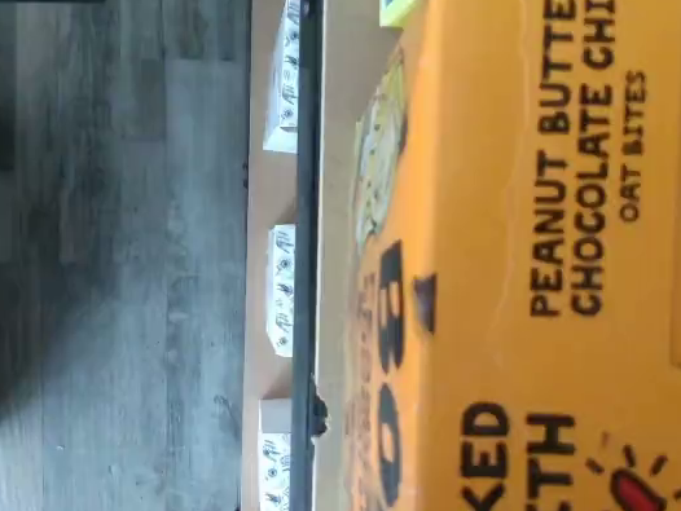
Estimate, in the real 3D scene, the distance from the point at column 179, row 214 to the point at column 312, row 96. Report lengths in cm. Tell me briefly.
Best guess: 70.6 centimeters.
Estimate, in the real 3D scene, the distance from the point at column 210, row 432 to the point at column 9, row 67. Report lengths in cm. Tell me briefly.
Best guess: 49.8 centimeters.
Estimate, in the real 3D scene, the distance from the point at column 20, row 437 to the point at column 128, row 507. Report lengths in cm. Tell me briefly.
Best guess: 15.3 centimeters.
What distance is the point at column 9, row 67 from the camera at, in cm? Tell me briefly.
The camera is 92.7 centimeters from the point at column 9, row 67.
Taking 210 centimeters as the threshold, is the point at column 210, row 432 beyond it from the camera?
no
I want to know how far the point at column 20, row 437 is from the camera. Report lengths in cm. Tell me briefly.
Close to 92.5 centimeters.
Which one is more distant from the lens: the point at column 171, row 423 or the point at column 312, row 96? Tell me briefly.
The more distant is the point at column 171, row 423.
